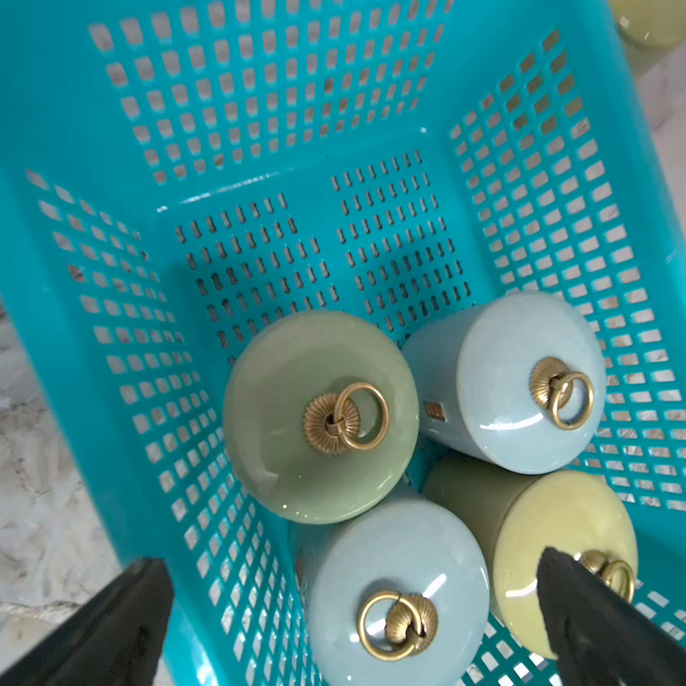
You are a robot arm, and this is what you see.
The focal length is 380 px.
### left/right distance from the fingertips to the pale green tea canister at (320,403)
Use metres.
0.012 metres left or so.

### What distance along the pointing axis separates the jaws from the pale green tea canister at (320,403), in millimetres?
About 54 millimetres, forward only.

